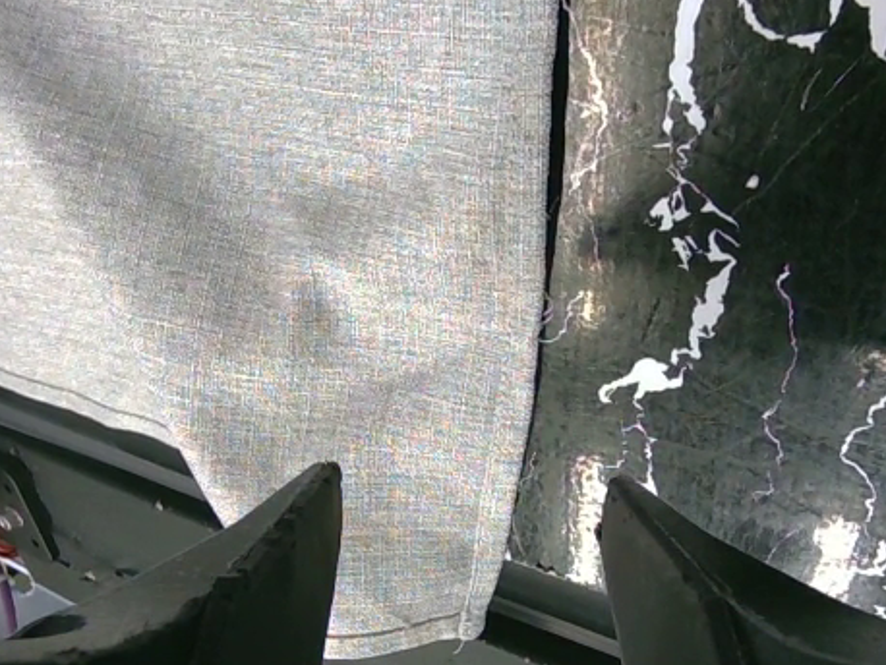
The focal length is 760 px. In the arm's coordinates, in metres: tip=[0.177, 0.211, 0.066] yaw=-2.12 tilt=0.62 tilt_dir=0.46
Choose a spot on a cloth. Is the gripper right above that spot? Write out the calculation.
Cloth: at (196, 184)
Where the gripper would land: (579, 365)
Error right in the picture: about -0.111 m
Error up in the picture: about 0.034 m
Picture right, in the arm's axes = (cos(yaw), sin(yaw)) = (cos(-2.12), sin(-2.12)) = (-0.522, -0.853)
Picture up, in the arm's axes = (-sin(yaw), cos(yaw)) = (0.853, -0.522)
Move = error right * picture right + error up * picture up = -0.111 * (-0.522, -0.853) + 0.034 * (0.853, -0.522) = (0.087, 0.077) m
Target = tip + move = (0.177, 0.211) + (0.087, 0.077) = (0.264, 0.288) m
Distance to move = sqrt(0.087^2 + 0.077^2) = 0.116 m
Lined up (within 0.02 m)? 0.116 >= 0.02, so no
